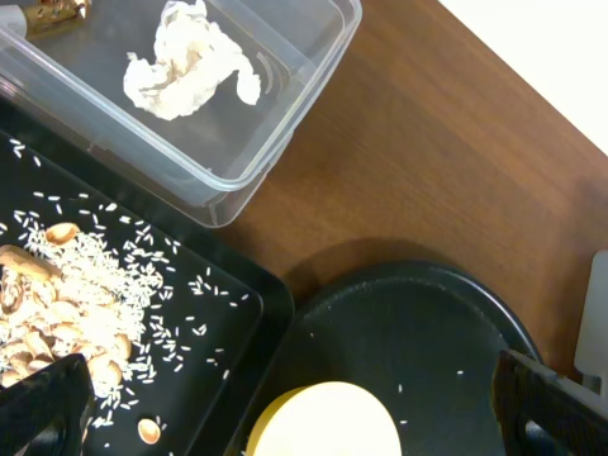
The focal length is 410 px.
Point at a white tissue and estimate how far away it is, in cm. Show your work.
Location: (171, 86)
Edge pixels: (126, 68), (240, 47)
Span in pixels = √((240 − 126)² + (68 − 47)²) = 116 px
Real span ≈ 7.9 cm
Distance from the camera = focal length × real span ÷ span in pixels = 410 × 7.9 ÷ 116 = 27.9 cm
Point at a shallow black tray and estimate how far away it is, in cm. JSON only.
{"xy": [199, 400], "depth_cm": 30.0}
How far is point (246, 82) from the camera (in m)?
0.30
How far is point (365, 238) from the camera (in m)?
0.39
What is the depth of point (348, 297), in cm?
36.5
